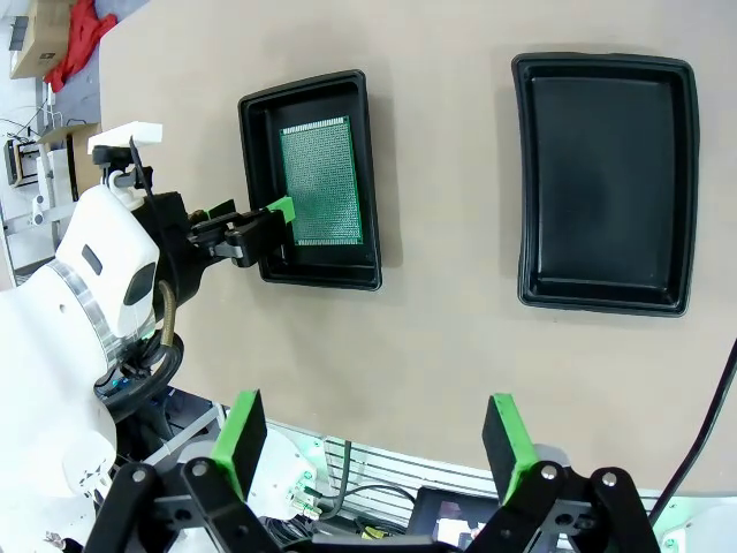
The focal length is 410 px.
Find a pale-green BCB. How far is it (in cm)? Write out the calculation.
Pixel: (321, 182)
Edge pixels: (313, 122), (328, 245)
Size in the image = sqrt((328 - 313)**2 + (245 - 122)**2) = 124 px
Actual size ~ 12.2 cm
Distance from the camera = focal length * actual size / size in the image = 410 * 12.2 / 124 = 40.3 cm
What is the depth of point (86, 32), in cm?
159.4
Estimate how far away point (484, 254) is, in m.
0.339
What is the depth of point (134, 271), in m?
0.204
